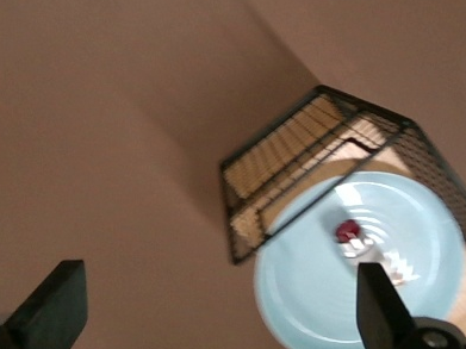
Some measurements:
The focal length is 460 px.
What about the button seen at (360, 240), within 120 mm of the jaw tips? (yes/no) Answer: No.
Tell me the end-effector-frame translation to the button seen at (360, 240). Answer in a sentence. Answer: Move the gripper 10.8 cm to the right, 7.2 cm down and 24.0 cm forward.
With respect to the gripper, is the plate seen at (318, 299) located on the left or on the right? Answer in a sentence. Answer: With the gripper as reference, the plate seen at (318, 299) sits to the right.
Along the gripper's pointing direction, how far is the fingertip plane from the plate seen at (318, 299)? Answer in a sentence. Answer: The forward distance from the fingertips along the gripper's axis to the plate seen at (318, 299) is 24.2 cm.
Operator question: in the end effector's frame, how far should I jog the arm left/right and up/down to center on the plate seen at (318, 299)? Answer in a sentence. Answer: Move the gripper 7.2 cm to the right and 12.8 cm down.
